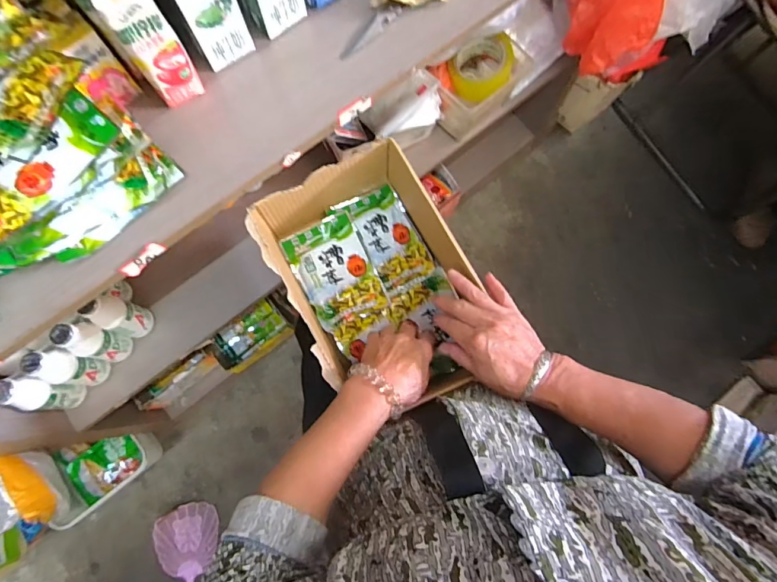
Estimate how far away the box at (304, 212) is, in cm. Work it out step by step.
Opposite edges: (317, 168), (435, 398)
True size ≈ 33.2 cm
Apparent size = √((435 - 317)² + (398 - 168)²) = 259 px
Focal length ≈ 440 px
Distance = focal length × true size / apparent size = 440 × 33.2 / 259 = 56.4 cm
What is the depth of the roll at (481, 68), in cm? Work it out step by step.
Opposite edges: (450, 85), (514, 49)
True size ≈ 12.3 cm
Apparent size = √((514 - 450)² + (85 - 49)²) = 73 px
Distance = focal length × true size / apparent size = 440 × 12.3 / 73 = 74.1 cm
